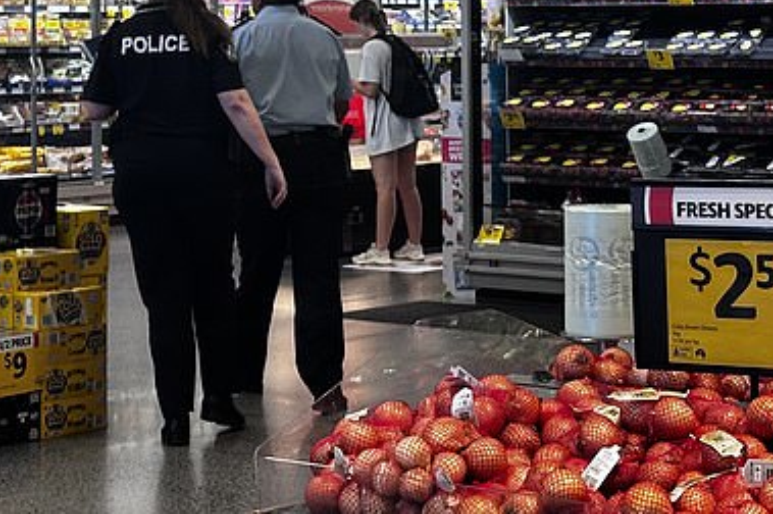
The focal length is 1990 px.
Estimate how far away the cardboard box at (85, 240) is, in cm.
721.9
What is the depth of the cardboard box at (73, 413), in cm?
690.6
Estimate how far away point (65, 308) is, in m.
6.84
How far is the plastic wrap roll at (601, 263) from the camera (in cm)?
464.5
